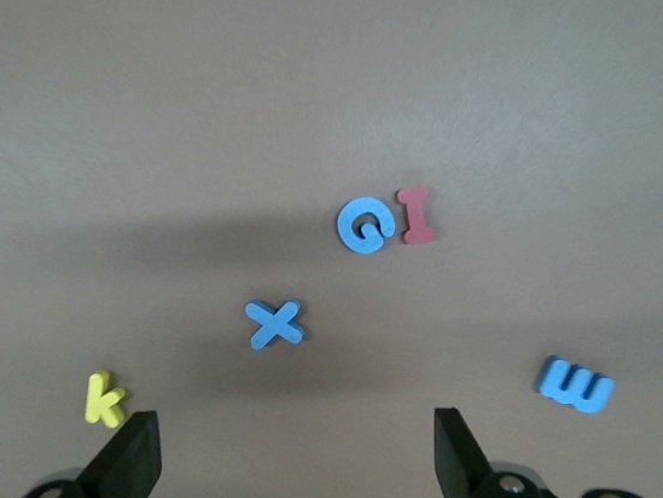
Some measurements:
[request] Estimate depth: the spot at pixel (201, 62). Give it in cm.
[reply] 27.2 cm
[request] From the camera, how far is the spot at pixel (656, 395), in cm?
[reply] 28.0 cm
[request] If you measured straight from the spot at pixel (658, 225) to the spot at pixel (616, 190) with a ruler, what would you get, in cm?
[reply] 3.2 cm
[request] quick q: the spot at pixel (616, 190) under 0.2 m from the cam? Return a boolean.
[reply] false
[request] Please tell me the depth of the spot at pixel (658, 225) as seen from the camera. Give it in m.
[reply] 0.265 m
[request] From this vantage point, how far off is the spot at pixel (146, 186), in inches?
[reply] 11.2 in
